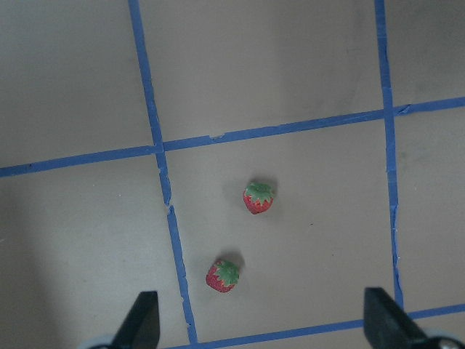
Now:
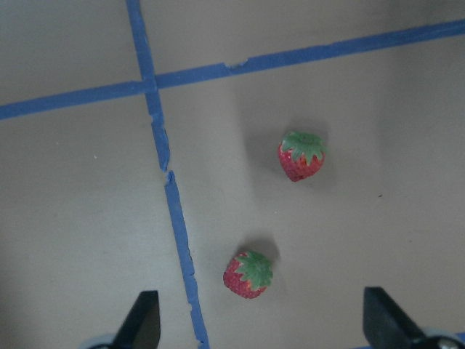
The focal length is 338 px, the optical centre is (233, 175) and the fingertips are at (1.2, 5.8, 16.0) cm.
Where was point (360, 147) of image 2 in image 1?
[297, 192]
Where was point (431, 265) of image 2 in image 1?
[346, 272]
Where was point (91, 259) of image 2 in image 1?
[114, 266]
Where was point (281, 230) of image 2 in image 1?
[246, 246]
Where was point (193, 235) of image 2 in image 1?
[186, 249]
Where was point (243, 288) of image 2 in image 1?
[218, 285]
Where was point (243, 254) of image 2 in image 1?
[219, 263]
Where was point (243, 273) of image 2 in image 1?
[219, 275]
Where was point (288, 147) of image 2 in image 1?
[249, 194]
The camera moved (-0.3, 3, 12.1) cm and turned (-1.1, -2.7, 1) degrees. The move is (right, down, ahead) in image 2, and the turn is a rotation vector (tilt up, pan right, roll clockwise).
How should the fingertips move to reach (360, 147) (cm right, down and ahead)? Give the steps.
Same point in image 1: (297, 192)
Lens distortion: small
With the camera's turn undone = (297, 192) rotated by (1.1, 2.7, -1) degrees = (314, 184)
Parallax in x = 314 - 360 = -46 px
Pixels from centre = 314 - 233 = 81 px
Depth = (focal length * move right - pixels from centre * move ahead) / parallax = (338 * (-0.3) - 81 * 12.1) / (-46) = (-101.4 - 980.1) / (-46) = -1081.5 / (-46) = 23.5 cm
Right of the camera = (x - centre x) * depth / focal length = (360 - 233) * 23.5 / 338 = 8.8 cm
Down from the camera = (y - centre y) * depth / focal length = (147 - 175) * 23.5 / 338 = -1.9 cm
Offset = (right, down, depth) - fingertips = (8.8, -1.9, 23.5) - (1.2, 5.8, 16.0) = (7.6, -7.7, 7.5) cm
Between the fingers? no
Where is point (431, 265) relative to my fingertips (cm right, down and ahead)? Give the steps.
Same point in image 1: (346, 272)
Lens distortion: small
With the camera's turn undone = (346, 272) rotated by (1.1, 2.7, -1) degrees = (365, 264)
Parallax in x = 365 - 431 = -66 px
Pixels from centre = 365 - 233 = 132 px
Depth = (focal length * move right - pixels from centre * move ahead) / parallax = (338 * (-0.3) - 132 * 12.1) / (-66) = (-101.4 - 1597.2) / (-66) = -1698.6 / (-66) = 25.7 cm
Right of the camera = (x - centre x) * depth / focal length = (431 - 233) * 25.7 / 338 = 15.1 cm
Down from the camera = (y - centre y) * depth / focal length = (265 - 175) * 25.7 / 338 = 6.8 cm
Offset = (right, down, depth) - fingertips = (15.1, 6.8, 25.7) - (1.2, 5.8, 16.0) = (13.9, 1.0, 9.7) cm
Between the fingers? no
